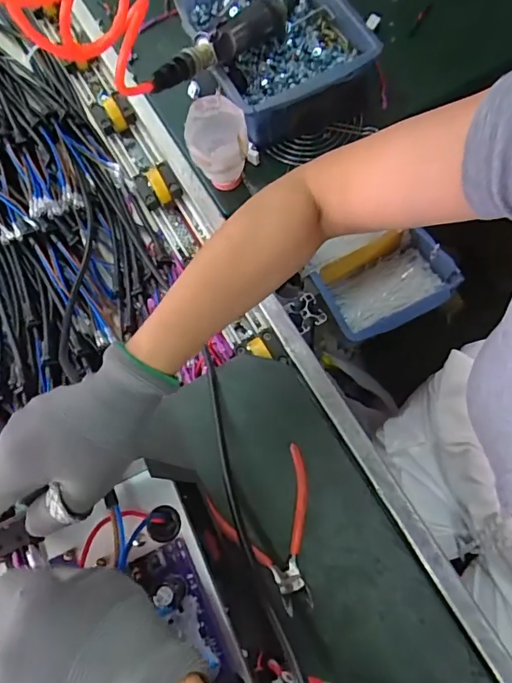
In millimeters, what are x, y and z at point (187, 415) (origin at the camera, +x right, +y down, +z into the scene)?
(-73, 78, 518)

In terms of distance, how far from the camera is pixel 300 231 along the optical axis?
370 mm

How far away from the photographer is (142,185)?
0.67 meters

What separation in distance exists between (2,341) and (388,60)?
650 millimetres

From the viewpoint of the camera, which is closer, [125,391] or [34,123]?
[125,391]

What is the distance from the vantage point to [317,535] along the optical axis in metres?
0.49

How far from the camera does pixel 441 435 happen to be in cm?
57.1

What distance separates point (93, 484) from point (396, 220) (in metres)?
0.26

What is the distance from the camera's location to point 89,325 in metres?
0.65

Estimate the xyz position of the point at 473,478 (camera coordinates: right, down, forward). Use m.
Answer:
(0.232, 0.146, 0.532)

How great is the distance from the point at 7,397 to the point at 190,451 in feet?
0.86

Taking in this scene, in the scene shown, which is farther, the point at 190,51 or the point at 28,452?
the point at 190,51

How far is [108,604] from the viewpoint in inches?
10.84

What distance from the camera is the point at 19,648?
0.24 m

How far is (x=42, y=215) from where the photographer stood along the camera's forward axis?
0.66 meters

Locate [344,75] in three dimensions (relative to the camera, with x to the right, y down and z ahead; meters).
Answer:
(0.104, -0.311, 0.568)

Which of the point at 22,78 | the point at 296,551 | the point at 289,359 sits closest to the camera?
the point at 296,551

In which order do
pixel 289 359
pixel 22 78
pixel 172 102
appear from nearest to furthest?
pixel 289 359
pixel 172 102
pixel 22 78

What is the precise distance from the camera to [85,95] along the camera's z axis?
2.449 feet

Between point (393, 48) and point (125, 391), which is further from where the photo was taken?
point (393, 48)

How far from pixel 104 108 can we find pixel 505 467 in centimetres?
68.8

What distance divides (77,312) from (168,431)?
0.25 meters

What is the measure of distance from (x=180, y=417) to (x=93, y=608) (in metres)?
0.25
